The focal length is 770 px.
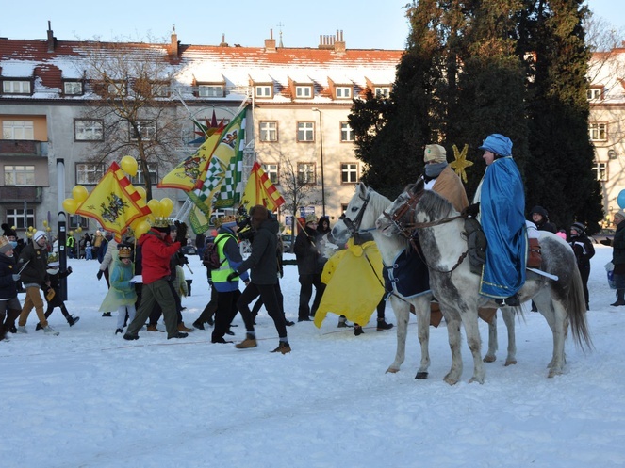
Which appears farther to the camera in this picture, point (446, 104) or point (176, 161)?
point (176, 161)

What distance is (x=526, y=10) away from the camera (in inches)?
930

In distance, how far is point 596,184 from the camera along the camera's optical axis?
78.8 ft

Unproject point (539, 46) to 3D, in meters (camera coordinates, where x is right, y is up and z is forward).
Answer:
(6.88, 5.68, 23.34)

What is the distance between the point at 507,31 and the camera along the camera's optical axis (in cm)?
2341

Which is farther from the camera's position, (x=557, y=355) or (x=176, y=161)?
(x=176, y=161)

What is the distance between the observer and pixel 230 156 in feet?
56.8

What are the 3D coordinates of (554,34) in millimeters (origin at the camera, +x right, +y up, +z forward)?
(7148, 5897, 22753)

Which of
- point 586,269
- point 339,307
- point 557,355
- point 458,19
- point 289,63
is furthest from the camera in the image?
point 289,63

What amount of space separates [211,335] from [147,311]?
1095mm

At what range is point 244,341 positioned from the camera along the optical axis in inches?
431

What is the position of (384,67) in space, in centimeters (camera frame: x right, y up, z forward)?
(533, 1241, 5715)

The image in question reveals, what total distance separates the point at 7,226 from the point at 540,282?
15131mm

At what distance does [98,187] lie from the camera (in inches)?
577

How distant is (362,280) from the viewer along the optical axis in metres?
11.2

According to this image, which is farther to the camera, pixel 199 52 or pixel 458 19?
pixel 199 52

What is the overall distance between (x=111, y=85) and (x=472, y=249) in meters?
42.4

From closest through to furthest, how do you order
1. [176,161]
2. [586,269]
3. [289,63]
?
[586,269]
[176,161]
[289,63]

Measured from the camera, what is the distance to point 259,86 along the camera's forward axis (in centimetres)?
5376

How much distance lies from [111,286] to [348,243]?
177 inches

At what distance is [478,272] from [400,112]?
54.8 feet

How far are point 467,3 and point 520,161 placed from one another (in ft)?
17.5

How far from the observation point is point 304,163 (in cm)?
5490
